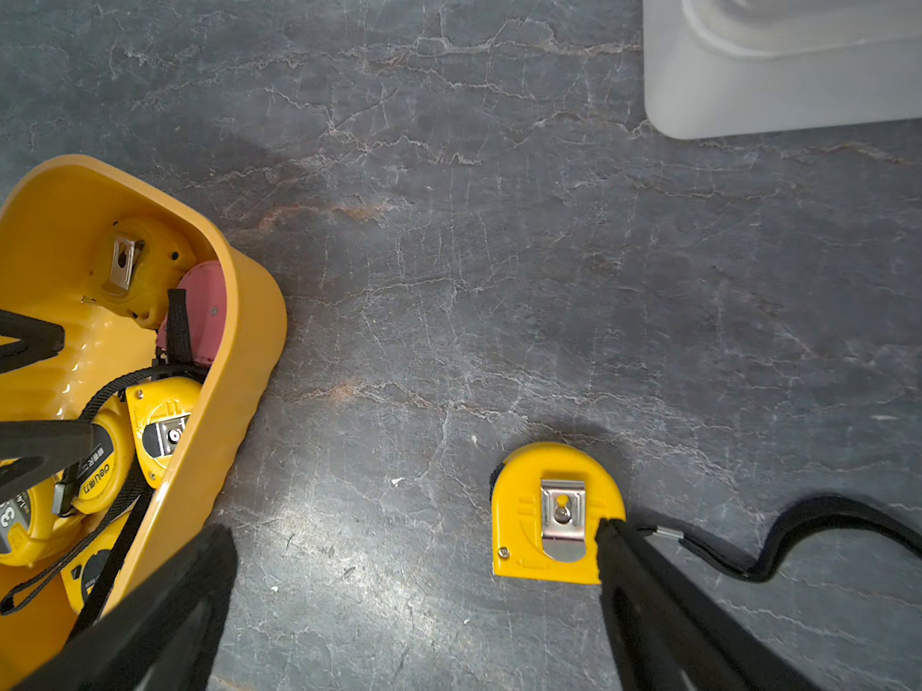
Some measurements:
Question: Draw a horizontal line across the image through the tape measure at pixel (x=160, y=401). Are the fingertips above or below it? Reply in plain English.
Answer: The fingertips appear below the tape measure at pixel (x=160, y=401) in the image.

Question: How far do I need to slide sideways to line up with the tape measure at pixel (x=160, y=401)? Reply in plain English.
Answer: Should be 14.3 cm left.

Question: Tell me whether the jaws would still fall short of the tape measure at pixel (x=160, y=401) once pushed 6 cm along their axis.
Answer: yes

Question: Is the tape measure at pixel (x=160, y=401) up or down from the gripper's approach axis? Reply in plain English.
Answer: It's down.

